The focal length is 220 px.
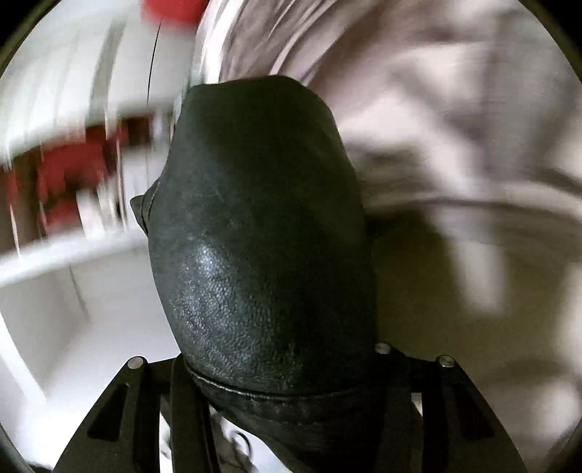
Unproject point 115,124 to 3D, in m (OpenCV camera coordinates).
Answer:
(-1.060, -0.748, 0.893)

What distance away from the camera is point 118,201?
1029mm

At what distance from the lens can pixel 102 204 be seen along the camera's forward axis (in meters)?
0.963

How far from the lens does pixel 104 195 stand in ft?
3.149

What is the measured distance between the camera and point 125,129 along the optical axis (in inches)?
37.16

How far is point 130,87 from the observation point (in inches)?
30.69

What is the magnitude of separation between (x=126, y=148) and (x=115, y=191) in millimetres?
268

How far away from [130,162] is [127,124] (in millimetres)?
255

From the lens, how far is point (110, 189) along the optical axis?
978mm

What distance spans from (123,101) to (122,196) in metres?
0.596

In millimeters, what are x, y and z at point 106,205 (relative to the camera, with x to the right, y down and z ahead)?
(-1085, -254, 979)

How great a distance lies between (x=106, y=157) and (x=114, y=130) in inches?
6.93

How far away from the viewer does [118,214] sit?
104.4cm

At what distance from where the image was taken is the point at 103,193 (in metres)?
0.951

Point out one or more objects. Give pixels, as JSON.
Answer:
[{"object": "jacket", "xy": [262, 237]}]
